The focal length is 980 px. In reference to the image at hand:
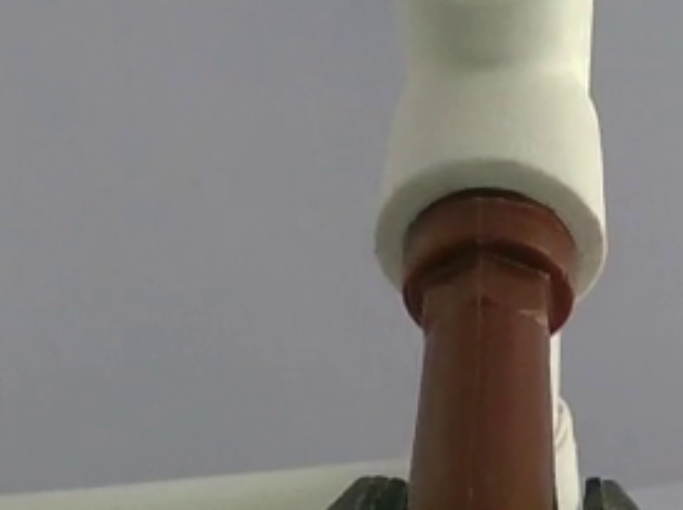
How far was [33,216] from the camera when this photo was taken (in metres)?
0.581

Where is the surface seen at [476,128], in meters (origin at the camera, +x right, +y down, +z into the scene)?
(0.021, -0.019, 0.154)

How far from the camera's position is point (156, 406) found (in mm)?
641

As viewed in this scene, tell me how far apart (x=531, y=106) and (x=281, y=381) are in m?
0.486

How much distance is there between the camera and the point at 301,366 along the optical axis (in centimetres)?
62.0

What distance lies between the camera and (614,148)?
0.529 meters

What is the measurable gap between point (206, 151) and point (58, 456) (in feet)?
0.801

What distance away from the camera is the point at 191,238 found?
22.86 inches

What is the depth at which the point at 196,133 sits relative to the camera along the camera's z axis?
1.804ft

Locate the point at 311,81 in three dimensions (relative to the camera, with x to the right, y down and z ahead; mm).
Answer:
(-13, -88, 531)

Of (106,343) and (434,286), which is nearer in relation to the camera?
(434,286)

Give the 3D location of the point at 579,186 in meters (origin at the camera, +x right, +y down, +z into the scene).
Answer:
(0.037, -0.011, 0.151)

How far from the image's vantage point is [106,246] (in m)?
0.586

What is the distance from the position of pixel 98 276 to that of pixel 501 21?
1.548ft

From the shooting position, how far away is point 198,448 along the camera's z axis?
0.657m

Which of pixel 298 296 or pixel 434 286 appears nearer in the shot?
pixel 434 286

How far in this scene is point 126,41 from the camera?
0.529 m

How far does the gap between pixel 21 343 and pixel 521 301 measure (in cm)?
52.8

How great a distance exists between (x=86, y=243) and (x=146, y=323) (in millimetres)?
59

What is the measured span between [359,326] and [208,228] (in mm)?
104
